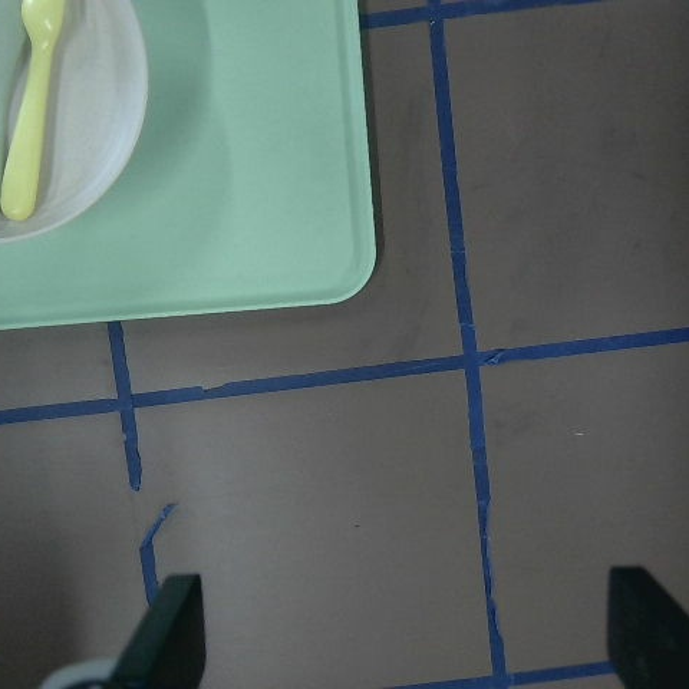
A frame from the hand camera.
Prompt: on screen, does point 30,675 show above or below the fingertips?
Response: Below

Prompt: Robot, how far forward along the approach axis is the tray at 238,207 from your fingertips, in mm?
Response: 310 mm

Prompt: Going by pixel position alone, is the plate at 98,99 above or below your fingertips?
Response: Above

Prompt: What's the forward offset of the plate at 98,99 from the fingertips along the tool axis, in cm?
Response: 30.5 cm

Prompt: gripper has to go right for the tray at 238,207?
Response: No

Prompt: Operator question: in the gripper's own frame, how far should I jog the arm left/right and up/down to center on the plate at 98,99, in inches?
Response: 7.3 in left, then 7.6 in up

